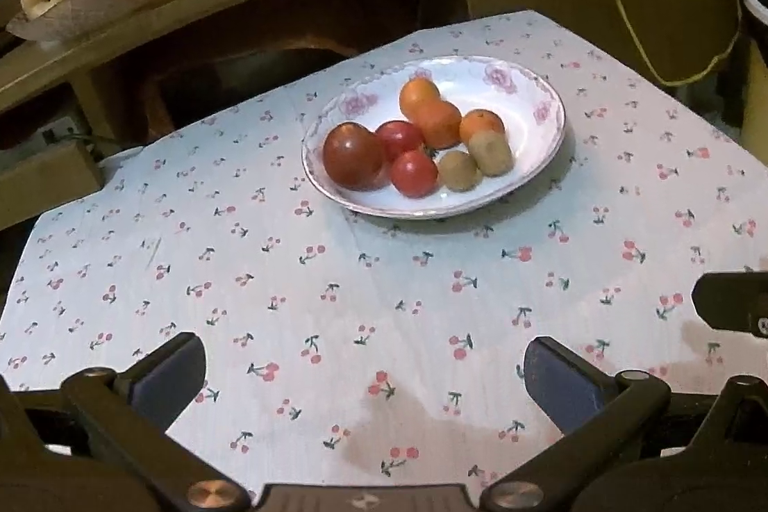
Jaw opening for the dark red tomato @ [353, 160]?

4 centimetres.

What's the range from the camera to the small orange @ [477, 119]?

34 centimetres.

